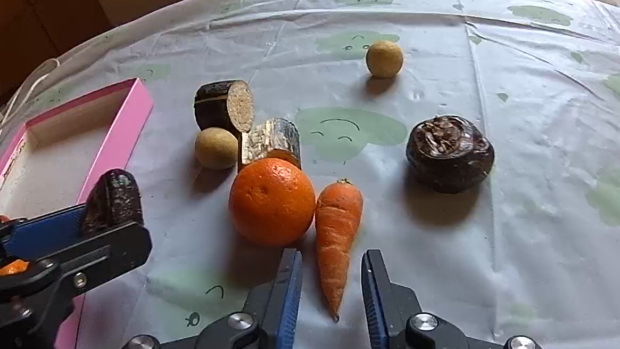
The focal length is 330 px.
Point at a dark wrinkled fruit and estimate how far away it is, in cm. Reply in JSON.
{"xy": [448, 155], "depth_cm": 14.1}
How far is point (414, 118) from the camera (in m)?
0.189
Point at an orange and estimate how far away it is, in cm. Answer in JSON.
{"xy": [271, 199], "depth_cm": 13.1}
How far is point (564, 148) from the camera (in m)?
0.154
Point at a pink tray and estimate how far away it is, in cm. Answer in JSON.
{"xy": [55, 157], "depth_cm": 23.5}
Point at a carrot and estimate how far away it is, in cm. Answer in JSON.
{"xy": [336, 213], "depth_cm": 13.7}
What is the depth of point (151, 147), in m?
0.218
